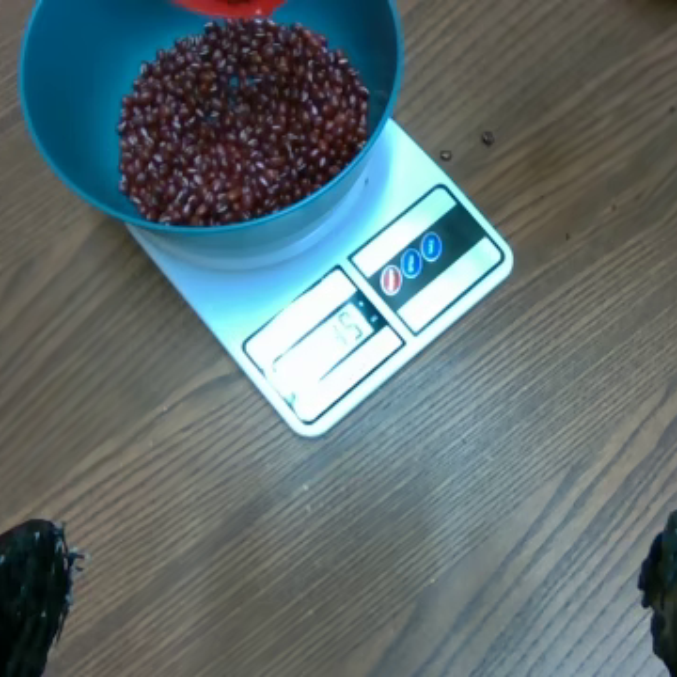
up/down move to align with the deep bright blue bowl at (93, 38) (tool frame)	Up 74mm.
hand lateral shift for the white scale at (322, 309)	Left 23mm.
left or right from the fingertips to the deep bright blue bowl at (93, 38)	Left.
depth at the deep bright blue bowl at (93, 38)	299mm.
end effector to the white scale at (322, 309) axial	229mm.
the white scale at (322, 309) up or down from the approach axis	Down.
